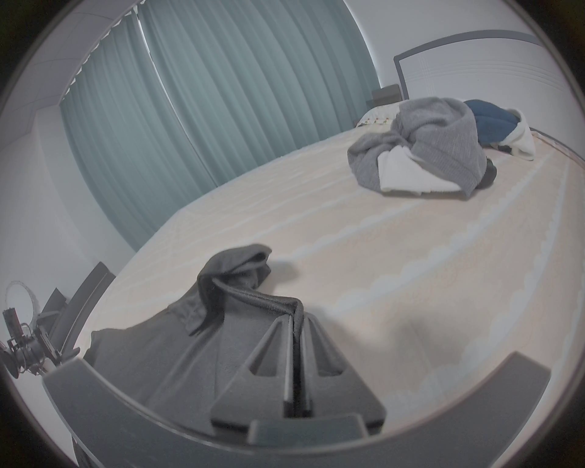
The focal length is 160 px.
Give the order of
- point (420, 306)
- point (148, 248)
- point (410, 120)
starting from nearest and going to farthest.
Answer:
point (420, 306) < point (410, 120) < point (148, 248)

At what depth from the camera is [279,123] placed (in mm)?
1089

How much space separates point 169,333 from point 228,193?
613 millimetres

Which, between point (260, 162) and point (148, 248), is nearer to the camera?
point (148, 248)

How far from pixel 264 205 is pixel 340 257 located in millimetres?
232

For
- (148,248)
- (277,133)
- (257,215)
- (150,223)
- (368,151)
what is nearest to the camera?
(368,151)

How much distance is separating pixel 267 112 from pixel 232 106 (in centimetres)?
28.6

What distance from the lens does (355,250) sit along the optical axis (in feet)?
0.484

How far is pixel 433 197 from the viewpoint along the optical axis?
0.153 meters

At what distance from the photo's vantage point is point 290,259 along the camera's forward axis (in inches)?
6.85

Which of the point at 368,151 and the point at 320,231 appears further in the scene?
the point at 368,151

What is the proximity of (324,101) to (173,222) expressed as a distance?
139.2cm

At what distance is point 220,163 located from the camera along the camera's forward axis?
47.78 inches

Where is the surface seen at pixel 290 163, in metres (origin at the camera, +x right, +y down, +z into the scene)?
(-0.008, -0.303, 0.642)

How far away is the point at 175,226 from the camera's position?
64.4 centimetres

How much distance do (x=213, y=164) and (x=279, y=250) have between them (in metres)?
1.360

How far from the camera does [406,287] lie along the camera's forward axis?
0.099m

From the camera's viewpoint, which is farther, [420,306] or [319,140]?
[319,140]

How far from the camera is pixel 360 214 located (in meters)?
0.188

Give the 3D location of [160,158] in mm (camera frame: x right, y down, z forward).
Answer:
(-1225, -704, 1110)

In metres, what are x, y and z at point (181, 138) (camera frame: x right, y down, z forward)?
(-0.946, -0.815, 1.050)

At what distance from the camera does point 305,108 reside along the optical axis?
1041mm

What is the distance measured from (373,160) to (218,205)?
508 millimetres
